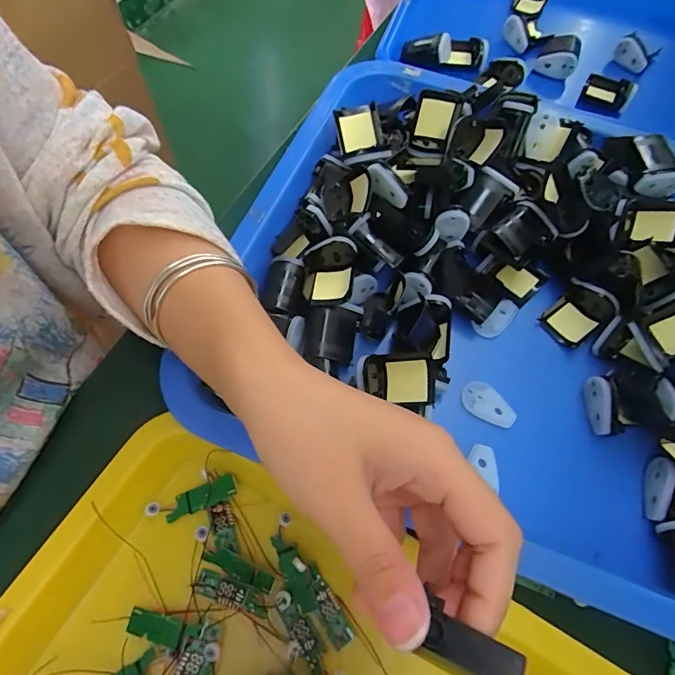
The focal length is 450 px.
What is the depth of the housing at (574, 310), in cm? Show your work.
Edge pixels: (603, 289), (558, 342)
True size ≈ 4.8 cm
Apparent size = √((603 - 558)² + (342 - 289)²) = 70 px
Distance from the camera = focal length · true size / apparent size = 450 · 4.8 / 70 = 30.9 cm
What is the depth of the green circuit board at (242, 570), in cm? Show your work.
Edge pixels: (204, 550), (273, 584)
True size ≈ 4.1 cm
Apparent size = √((273 - 204)² + (584 - 550)²) = 77 px
Distance from the camera = focal length · true size / apparent size = 450 · 4.1 / 77 = 24.0 cm
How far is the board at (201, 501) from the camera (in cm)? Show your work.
Edge pixels: (166, 517), (236, 484)
True size ≈ 4.5 cm
Apparent size = √((236 - 166)² + (517 - 484)²) = 77 px
Distance from the camera = focal length · true size / apparent size = 450 · 4.5 / 77 = 26.3 cm
